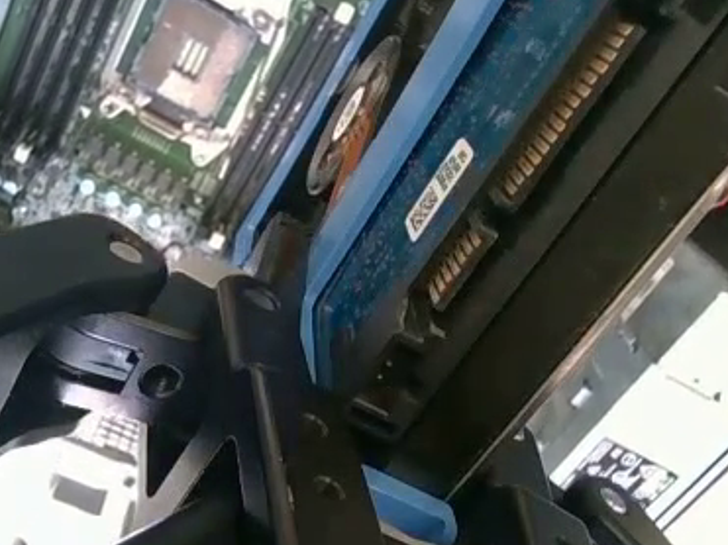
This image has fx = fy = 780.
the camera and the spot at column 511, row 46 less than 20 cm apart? Yes.
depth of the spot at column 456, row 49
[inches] 4.7 in.
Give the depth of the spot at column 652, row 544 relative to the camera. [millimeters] 112 mm.
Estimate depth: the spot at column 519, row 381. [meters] 0.103 m.
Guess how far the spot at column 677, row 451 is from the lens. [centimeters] 37.7 cm.
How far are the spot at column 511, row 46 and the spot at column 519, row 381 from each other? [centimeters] 4.6 cm.
